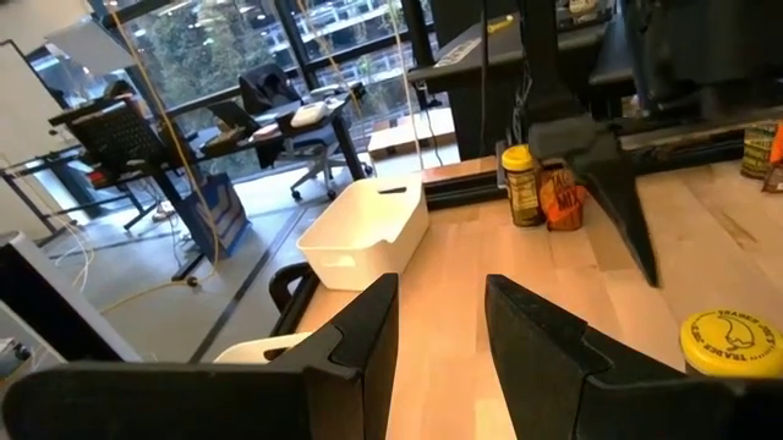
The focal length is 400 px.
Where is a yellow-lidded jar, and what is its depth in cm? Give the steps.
Position in the image: (518, 158)
Endpoints: (515, 147), (530, 225)
Span in pixels = sqrt((530 - 515)^2 + (225 - 147)^2) = 79 px
Physical span: about 11.0 cm
Depth = focal length * physical span / span in pixels = 400 * 11.0 / 79 = 55.7 cm
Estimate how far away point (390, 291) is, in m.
0.092
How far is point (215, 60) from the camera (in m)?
3.339
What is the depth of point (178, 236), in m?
3.287
